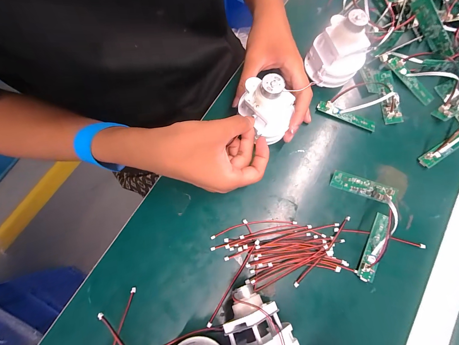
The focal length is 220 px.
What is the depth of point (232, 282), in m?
0.246
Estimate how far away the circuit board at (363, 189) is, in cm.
28.0
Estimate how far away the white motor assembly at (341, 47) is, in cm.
28.5
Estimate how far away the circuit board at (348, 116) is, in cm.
30.8
